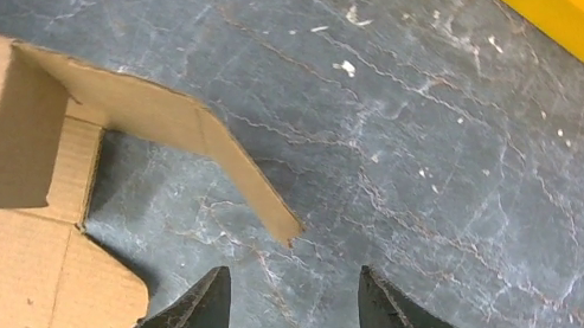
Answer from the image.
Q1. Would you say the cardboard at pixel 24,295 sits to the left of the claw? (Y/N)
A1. Y

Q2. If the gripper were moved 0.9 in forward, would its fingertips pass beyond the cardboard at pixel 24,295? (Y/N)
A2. N

